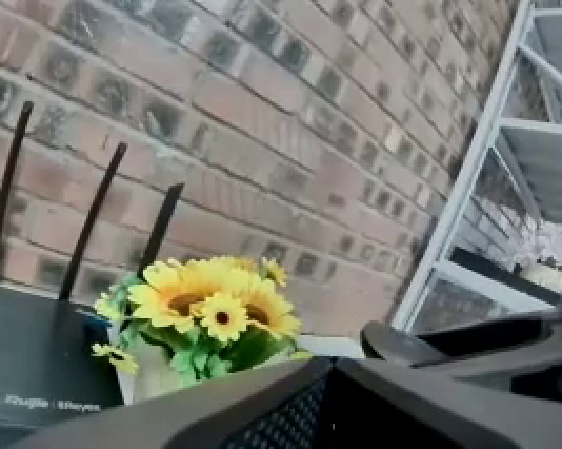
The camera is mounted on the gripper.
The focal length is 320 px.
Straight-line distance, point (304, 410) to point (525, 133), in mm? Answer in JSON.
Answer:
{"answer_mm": 916}
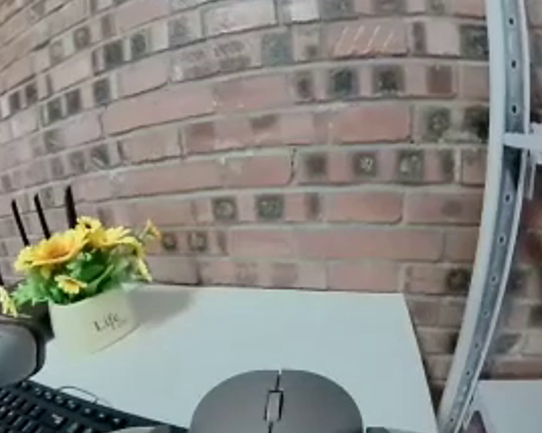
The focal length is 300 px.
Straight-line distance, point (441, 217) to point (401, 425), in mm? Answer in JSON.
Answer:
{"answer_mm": 314}
